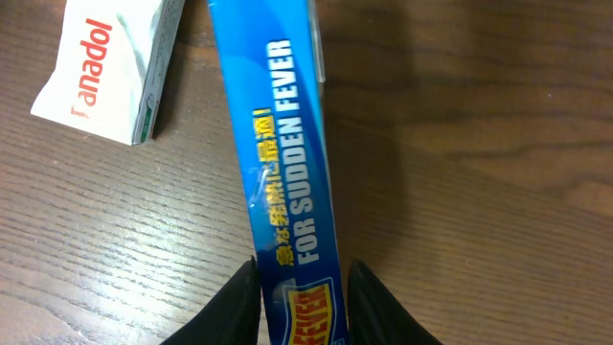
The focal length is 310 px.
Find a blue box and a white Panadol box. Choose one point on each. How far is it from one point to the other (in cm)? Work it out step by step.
Blue box: pixel (266, 34), depth ≈ 7.9 cm
White Panadol box: pixel (99, 96), depth ≈ 15.3 cm
Offset in the image plane ≈ 9.3 cm
Depth offset = 15.3 - 7.9 = 7.4 cm
Distance = √(offset in the image plane² + depth offset²) = √(9.3² + 7.4²) = 11.9 cm
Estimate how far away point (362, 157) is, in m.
0.185
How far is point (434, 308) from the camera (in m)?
0.193
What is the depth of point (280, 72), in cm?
7.9
